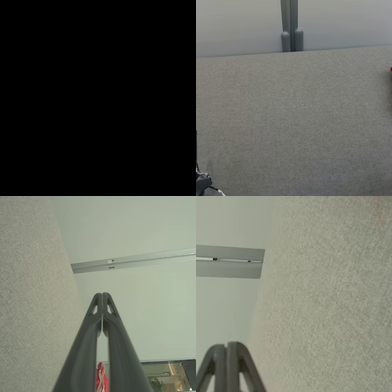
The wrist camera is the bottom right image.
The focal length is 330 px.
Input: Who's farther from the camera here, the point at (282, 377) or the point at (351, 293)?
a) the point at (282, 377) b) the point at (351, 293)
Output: a)
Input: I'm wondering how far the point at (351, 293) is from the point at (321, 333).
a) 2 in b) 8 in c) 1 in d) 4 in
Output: a)
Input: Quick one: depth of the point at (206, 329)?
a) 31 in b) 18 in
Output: a)
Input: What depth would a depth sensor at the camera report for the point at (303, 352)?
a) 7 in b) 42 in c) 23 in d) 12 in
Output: d)
